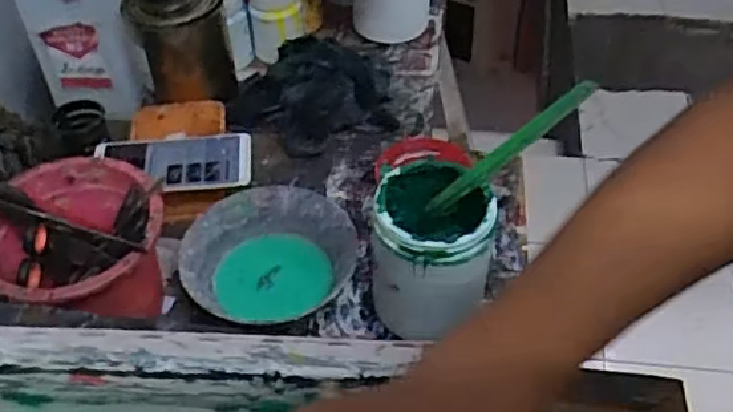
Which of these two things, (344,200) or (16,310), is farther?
(344,200)

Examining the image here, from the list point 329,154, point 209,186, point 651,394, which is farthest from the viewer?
point 329,154

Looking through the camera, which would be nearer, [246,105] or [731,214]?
[731,214]

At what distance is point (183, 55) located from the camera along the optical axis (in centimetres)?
83.9

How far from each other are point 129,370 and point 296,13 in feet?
1.935

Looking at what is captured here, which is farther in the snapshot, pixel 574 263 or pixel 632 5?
pixel 632 5

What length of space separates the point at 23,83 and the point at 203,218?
404mm

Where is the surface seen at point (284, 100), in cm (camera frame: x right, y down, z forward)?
(-9.3, -12.0, 87.3)

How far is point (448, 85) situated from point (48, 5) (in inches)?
25.95

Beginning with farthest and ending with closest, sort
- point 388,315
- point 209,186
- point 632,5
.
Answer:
1. point 632,5
2. point 209,186
3. point 388,315

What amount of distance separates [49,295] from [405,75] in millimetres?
527

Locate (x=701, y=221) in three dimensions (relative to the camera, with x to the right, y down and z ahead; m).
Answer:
(0.156, 0.007, 0.359)

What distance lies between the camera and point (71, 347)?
447 mm

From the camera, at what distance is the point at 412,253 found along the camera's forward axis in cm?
59.8

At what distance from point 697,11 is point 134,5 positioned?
2.108 meters

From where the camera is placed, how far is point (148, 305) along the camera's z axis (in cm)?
69.1

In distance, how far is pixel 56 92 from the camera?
88.4cm

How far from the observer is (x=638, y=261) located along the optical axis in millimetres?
353

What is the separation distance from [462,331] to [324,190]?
51.0 centimetres

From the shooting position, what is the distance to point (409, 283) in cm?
62.7

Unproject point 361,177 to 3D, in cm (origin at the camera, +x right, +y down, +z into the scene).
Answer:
(-0.5, -3.1, 83.7)

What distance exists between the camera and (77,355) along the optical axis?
1.448ft

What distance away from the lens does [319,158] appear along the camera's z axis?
84.3 cm
